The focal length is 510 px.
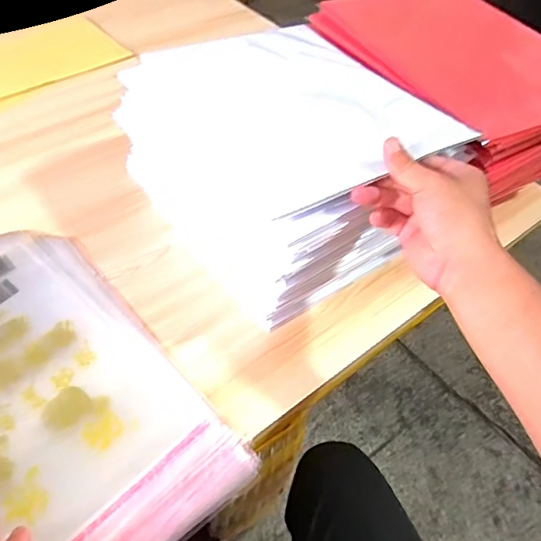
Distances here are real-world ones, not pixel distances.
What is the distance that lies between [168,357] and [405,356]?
3.529ft

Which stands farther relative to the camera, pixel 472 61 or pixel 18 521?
pixel 472 61

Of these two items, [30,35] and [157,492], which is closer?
[157,492]

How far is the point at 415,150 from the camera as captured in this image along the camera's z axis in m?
0.423

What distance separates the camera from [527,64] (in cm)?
66.4

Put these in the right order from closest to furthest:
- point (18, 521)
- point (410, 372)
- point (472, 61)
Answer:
point (18, 521) < point (472, 61) < point (410, 372)

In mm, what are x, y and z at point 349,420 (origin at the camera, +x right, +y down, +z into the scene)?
(196, 373, 1262)

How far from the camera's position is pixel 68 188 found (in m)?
0.613

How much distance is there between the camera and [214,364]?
471 mm

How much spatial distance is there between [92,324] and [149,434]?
5.18 inches

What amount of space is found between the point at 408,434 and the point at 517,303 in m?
1.017

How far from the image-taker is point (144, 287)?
0.532 meters

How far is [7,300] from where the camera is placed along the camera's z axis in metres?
0.509

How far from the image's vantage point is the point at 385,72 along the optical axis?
544 millimetres

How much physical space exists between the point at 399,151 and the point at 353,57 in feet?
0.718

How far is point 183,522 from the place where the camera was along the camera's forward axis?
0.392m

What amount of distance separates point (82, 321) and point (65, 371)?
0.054 meters

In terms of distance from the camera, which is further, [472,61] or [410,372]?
[410,372]

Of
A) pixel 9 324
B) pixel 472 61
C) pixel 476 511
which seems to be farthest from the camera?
pixel 476 511

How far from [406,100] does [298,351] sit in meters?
0.264

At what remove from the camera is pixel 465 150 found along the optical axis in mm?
480

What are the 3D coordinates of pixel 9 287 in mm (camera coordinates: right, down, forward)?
(-265, 18, 517)

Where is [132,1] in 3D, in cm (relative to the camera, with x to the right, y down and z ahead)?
(-28.3, -55.3, 104.7)
